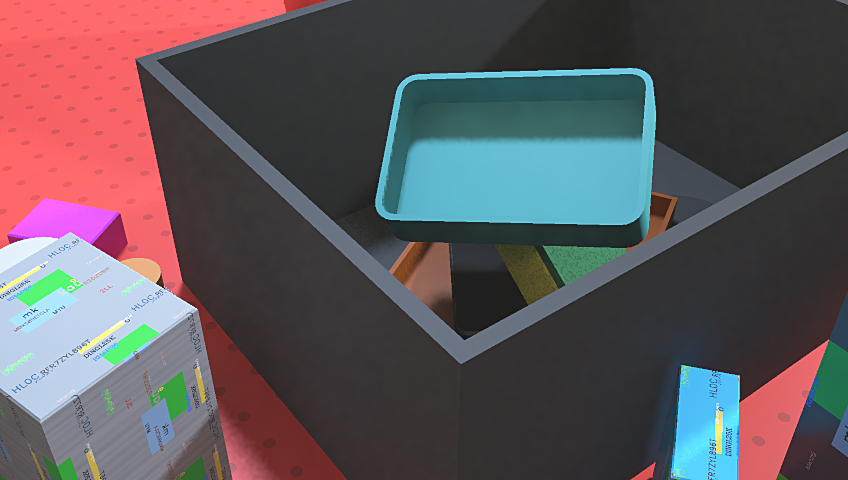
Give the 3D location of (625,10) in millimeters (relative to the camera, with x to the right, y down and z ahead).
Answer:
(161, -183, 755)

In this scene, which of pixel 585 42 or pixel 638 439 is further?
pixel 585 42

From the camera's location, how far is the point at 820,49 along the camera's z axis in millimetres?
626

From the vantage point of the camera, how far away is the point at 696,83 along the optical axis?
0.724 m

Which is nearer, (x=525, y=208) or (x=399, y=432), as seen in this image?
(x=399, y=432)

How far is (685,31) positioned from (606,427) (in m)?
0.368

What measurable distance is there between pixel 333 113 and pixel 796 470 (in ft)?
1.186

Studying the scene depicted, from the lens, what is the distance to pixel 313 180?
2.174 feet

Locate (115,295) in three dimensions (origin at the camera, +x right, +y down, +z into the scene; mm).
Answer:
(-116, 21, 354)

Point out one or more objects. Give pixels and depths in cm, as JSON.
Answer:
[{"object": "tray", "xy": [521, 158], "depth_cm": 54.1}]

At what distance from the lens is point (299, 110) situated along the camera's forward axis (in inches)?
24.53

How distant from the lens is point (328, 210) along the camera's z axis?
687 millimetres

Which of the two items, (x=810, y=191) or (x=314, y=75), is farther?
(x=314, y=75)

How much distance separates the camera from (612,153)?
1.728 ft

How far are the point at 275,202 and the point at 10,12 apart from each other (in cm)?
67.3

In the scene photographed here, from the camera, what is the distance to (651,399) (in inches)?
18.94

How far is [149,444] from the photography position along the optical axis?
0.356 metres

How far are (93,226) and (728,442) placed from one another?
0.437 m
